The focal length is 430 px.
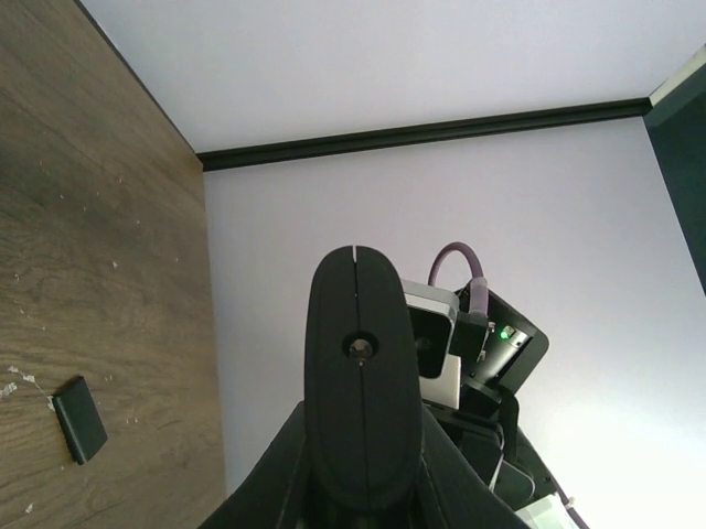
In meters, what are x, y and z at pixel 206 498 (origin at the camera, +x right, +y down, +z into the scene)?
(-0.216, 0.330, 0.614)

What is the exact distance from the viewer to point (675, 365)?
2.638 feet

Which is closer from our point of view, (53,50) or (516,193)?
(53,50)

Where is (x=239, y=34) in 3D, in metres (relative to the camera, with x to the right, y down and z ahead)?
(-0.159, -0.317, 0.580)

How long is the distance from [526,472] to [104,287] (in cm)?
41.7

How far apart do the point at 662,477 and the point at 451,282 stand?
50.4cm

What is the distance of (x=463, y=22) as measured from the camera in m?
0.622

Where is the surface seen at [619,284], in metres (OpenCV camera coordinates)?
(0.513, 0.032, 0.839)

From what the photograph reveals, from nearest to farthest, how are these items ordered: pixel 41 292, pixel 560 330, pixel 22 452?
pixel 22 452
pixel 41 292
pixel 560 330

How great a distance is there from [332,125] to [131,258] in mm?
478

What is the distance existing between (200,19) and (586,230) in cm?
77.2

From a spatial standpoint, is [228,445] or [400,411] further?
[228,445]

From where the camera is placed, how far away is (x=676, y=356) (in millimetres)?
808

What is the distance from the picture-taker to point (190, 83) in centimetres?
65.9

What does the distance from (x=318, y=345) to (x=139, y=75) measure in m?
0.702

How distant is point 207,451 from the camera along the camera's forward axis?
0.645 meters

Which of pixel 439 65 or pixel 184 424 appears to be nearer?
pixel 184 424

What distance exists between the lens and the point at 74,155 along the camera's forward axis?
16.25 inches

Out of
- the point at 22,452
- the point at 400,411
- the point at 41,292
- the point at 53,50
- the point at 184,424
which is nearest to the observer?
the point at 400,411

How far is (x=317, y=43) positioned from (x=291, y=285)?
420 millimetres

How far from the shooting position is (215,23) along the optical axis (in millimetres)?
555

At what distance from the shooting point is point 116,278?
0.457 meters

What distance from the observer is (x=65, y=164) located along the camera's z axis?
39.7 centimetres
